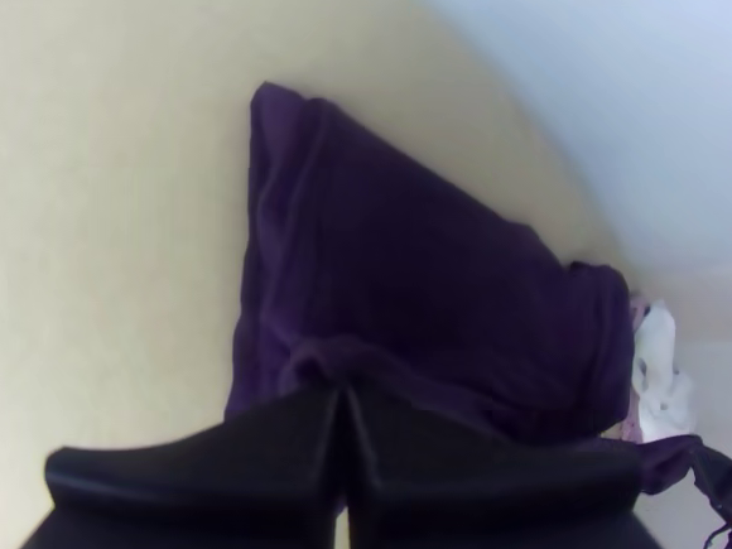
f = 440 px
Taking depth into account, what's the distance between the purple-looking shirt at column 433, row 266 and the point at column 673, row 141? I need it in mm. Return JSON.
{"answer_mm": 555}
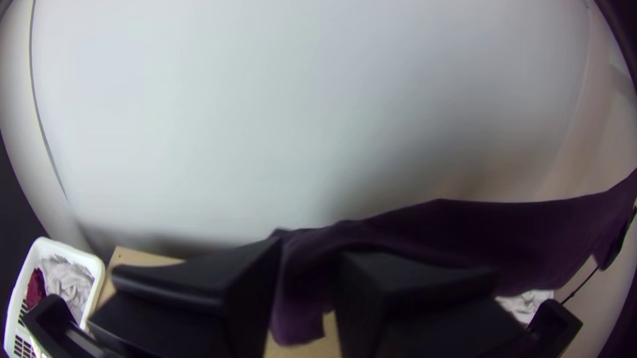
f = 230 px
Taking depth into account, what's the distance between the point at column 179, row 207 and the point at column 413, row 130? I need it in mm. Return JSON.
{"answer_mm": 571}
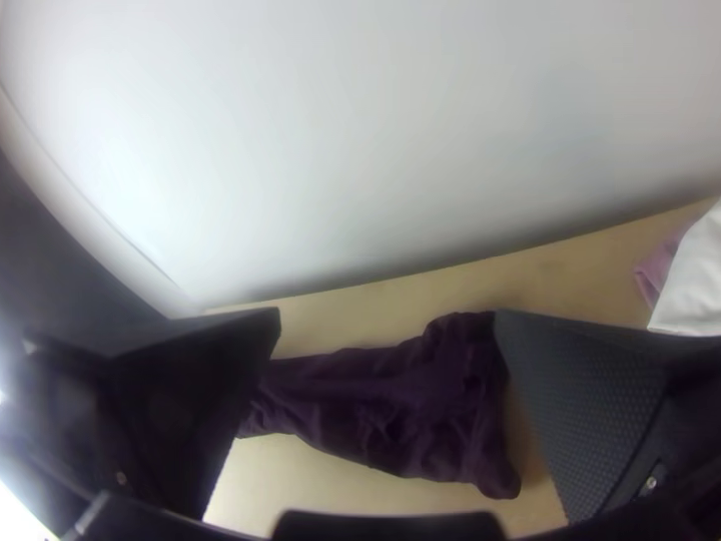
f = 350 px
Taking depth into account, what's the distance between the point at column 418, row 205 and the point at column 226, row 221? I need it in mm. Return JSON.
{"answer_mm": 475}
